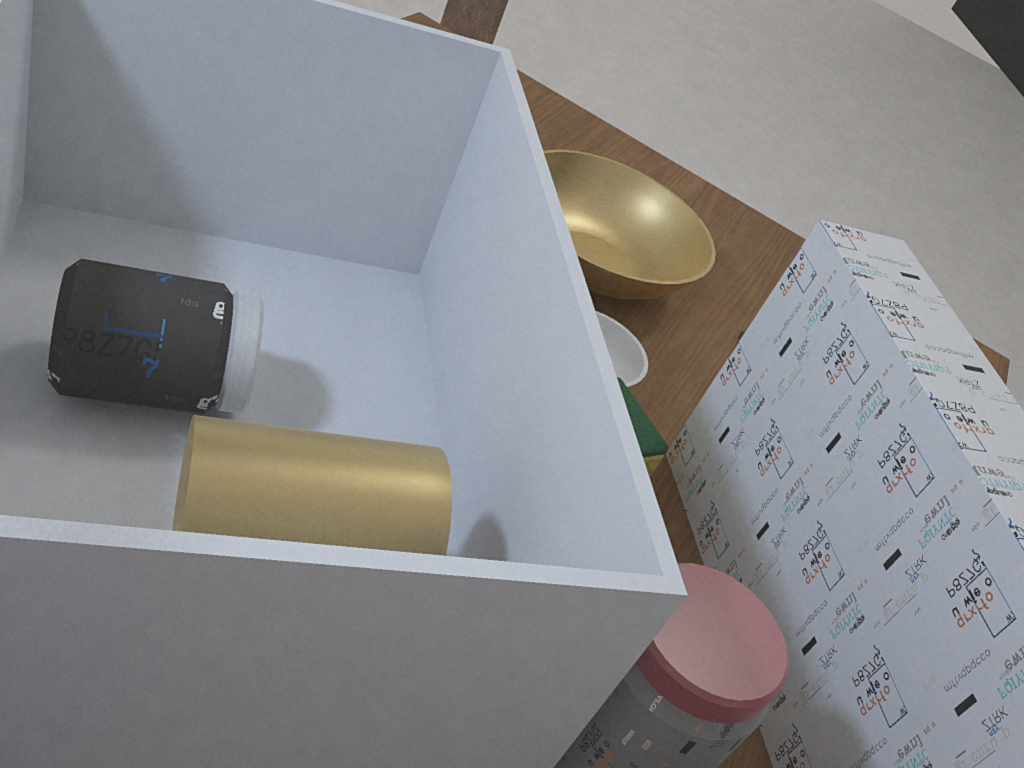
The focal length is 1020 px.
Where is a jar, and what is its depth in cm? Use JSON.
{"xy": [154, 339], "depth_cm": 48.2}
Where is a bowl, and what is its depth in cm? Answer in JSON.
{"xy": [628, 228], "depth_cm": 82.1}
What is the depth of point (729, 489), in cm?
57.6
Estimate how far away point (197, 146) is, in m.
0.60
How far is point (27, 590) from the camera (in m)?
0.28
